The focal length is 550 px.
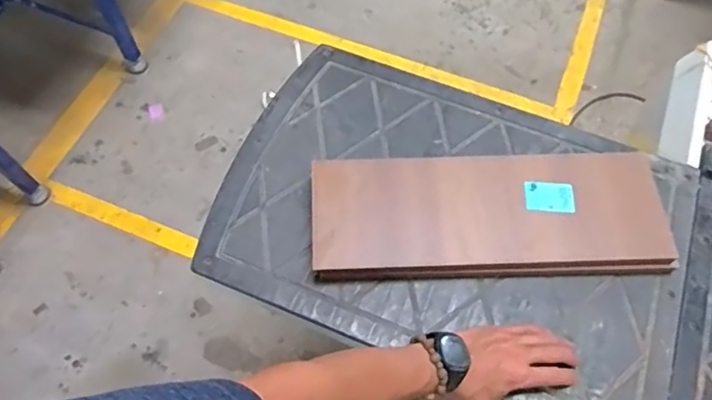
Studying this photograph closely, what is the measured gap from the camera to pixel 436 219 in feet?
2.22

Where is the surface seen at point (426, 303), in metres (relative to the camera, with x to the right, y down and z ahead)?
(0.085, 0.125, 0.668)

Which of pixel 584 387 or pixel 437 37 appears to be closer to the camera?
pixel 584 387

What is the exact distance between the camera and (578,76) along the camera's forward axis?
1.81 meters

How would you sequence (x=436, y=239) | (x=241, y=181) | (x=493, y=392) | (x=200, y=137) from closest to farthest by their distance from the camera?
(x=493, y=392) < (x=436, y=239) < (x=241, y=181) < (x=200, y=137)

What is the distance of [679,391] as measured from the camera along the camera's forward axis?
24.53 inches

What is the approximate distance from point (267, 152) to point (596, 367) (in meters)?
0.49

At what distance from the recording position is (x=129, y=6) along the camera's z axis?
6.239 ft

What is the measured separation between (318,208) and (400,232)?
0.10m

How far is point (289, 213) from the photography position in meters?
0.72

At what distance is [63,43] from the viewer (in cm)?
169.3

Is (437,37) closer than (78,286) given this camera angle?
No

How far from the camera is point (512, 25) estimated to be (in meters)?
1.92

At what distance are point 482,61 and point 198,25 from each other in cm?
96.1

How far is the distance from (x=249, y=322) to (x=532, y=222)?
926 mm

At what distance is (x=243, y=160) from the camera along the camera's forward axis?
74.8 centimetres

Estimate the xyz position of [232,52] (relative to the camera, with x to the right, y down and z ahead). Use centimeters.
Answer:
(-40.1, -47.9, 180.1)

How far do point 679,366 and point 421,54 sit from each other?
1.42 metres

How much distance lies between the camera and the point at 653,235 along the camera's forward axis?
682mm

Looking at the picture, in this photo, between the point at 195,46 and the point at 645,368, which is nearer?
the point at 645,368

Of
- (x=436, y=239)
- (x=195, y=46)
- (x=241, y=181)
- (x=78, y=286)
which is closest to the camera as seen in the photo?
(x=436, y=239)

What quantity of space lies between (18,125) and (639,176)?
1701mm

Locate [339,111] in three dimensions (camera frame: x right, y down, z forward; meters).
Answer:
(-0.024, -0.127, 0.794)
